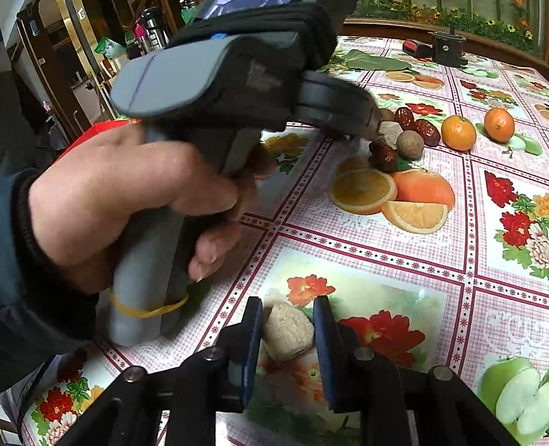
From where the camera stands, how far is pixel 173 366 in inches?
4.68

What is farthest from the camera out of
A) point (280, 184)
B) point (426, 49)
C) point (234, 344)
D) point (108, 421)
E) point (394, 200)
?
point (426, 49)

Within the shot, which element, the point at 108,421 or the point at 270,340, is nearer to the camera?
the point at 108,421

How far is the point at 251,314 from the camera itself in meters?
0.10

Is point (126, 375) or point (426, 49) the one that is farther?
point (426, 49)

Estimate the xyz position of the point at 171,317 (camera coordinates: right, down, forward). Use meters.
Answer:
(-0.052, 0.047, 0.119)

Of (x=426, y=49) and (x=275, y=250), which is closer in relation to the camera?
(x=275, y=250)

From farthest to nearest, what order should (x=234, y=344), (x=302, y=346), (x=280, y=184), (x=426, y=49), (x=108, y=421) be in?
(x=426, y=49) → (x=280, y=184) → (x=302, y=346) → (x=234, y=344) → (x=108, y=421)

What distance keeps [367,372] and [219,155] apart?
0.09 metres

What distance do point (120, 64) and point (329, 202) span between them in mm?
2082

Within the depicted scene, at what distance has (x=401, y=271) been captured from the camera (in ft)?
0.42

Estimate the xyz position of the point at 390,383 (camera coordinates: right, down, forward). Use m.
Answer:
(0.033, 0.045, 0.059)

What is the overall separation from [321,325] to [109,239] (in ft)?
0.29

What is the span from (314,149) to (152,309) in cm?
17.2

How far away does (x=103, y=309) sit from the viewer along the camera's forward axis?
0.15 meters

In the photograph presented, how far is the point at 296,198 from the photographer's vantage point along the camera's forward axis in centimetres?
17.9

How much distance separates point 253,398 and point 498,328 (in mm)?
130

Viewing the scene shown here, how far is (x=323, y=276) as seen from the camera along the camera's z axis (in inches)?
5.42

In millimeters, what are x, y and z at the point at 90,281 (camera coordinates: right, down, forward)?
(-87, 26, 99)

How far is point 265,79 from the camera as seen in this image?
67mm

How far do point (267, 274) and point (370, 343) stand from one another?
6.7 centimetres

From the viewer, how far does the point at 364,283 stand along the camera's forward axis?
0.425 feet

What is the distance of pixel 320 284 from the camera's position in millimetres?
135
